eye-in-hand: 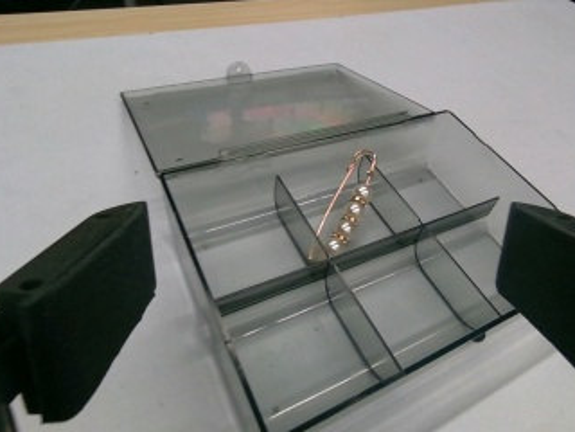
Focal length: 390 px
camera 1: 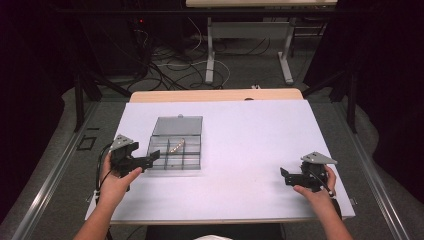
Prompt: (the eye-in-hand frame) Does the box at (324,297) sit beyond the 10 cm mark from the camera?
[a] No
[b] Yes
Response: [b] Yes

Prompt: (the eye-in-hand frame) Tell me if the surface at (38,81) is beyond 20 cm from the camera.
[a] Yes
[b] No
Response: [a] Yes

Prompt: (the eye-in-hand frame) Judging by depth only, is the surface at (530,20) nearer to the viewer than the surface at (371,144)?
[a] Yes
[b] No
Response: [b] No

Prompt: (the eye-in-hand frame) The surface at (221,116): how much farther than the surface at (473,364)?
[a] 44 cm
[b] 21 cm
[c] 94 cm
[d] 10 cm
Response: [d] 10 cm

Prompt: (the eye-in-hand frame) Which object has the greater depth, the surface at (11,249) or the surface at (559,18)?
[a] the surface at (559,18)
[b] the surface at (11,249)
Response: [a] the surface at (559,18)

